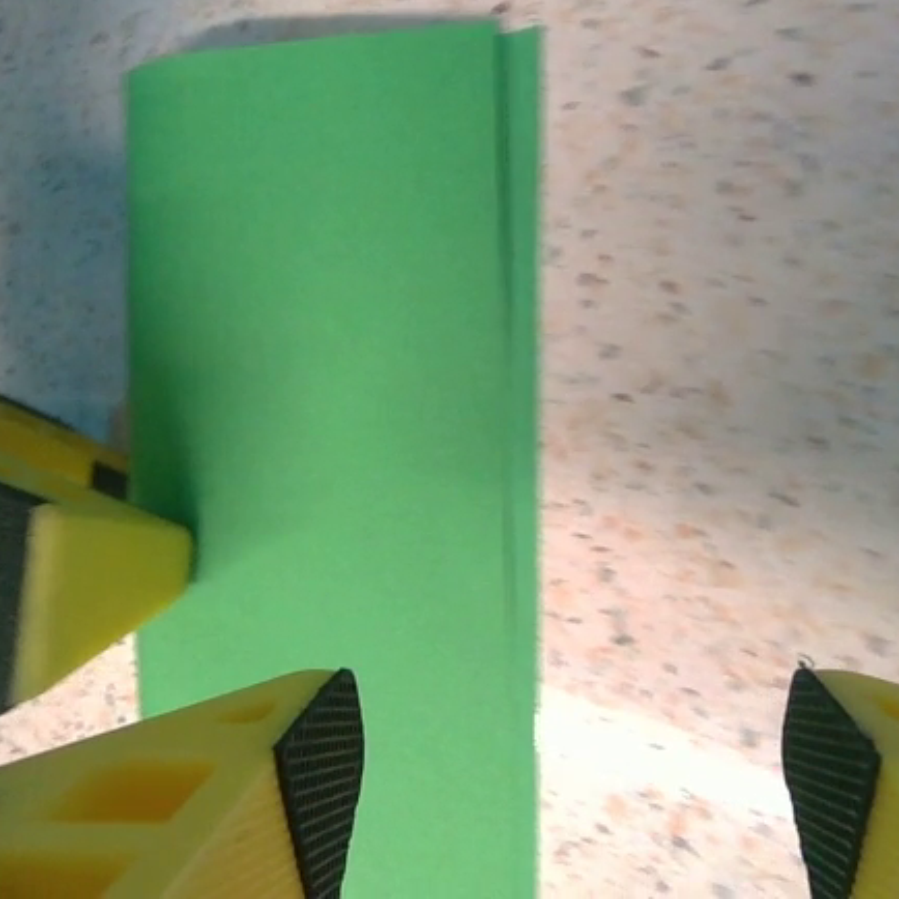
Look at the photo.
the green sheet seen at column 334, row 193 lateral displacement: 0.047 m to the left
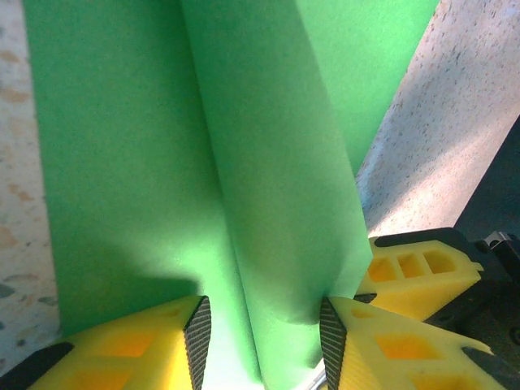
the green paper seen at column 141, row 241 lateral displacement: 0.027 m to the left
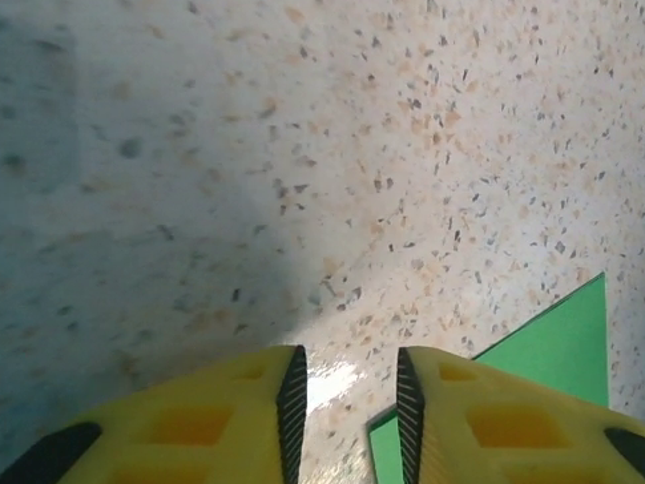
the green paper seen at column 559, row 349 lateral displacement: 0.063 m to the right
